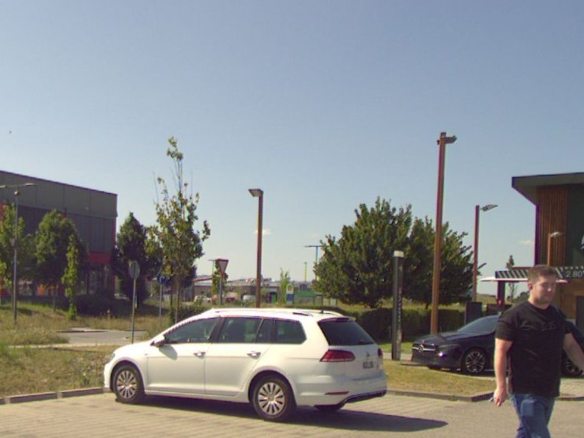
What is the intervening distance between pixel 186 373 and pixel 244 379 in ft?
3.27

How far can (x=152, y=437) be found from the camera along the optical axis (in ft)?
28.4

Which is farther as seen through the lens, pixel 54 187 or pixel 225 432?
pixel 54 187

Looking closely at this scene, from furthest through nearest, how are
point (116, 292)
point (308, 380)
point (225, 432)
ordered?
point (116, 292), point (308, 380), point (225, 432)

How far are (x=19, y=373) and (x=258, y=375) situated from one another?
11297mm

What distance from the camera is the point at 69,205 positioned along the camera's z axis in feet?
243

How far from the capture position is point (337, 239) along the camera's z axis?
39.9m

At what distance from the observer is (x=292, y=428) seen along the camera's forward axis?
975 cm

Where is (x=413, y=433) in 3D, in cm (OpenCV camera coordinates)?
(142, 247, 962)

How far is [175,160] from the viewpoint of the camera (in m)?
22.9

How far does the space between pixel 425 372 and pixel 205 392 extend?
735 centimetres

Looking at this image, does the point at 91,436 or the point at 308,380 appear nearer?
the point at 91,436

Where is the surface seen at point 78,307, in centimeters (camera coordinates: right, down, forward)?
(-1796, 702, 6441)

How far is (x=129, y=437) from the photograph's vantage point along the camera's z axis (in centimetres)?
861

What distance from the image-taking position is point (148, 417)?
10374 millimetres

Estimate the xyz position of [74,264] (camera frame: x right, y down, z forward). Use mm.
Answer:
(-17252, 3341, 60929)

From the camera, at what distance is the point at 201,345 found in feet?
36.9

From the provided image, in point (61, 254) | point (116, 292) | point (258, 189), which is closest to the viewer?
point (258, 189)

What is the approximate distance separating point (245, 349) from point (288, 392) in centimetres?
89

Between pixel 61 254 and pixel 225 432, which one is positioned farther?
pixel 61 254

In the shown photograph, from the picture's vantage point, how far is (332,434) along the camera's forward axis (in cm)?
945

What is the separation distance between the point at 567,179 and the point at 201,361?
4262cm

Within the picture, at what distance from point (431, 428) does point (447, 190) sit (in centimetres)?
1301
